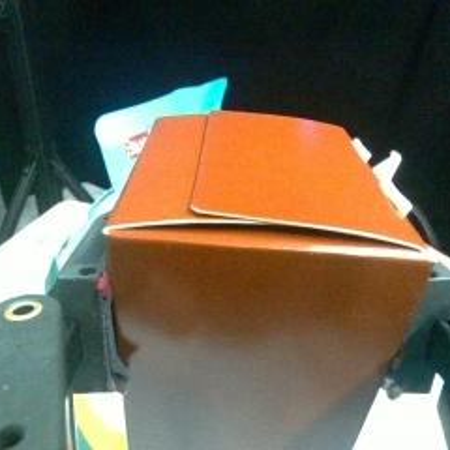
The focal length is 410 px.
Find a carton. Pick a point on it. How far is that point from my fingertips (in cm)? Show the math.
Where the fingertips would meet: at (237, 232), depth ~ 11.2 cm
Carton: at (270, 259), depth ~ 6.5 cm
Forward = object depth - fingertip depth = 6.5 - 11.2 = -4.7 cm
Right of the fingertips ~ 0.1 cm
Down from the fingertips ~ 0.4 cm
Distance = sqrt(forward**2 + right**2 + down**2) = sqrt((-4.7)**2 + 0.1**2 + 0.4**2) = 4.7 cm
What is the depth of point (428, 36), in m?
1.012
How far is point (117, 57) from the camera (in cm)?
138.1
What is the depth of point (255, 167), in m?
0.085
